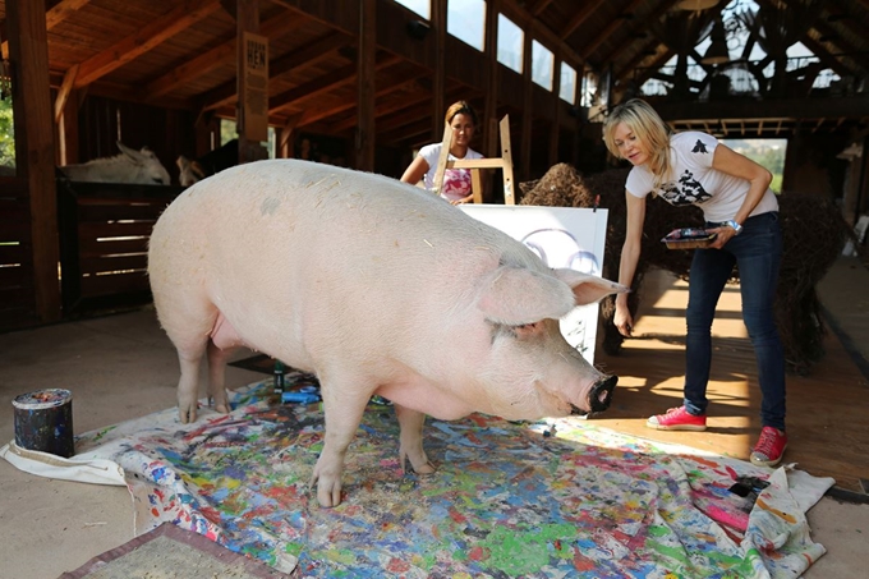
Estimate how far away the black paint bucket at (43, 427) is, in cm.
237.7
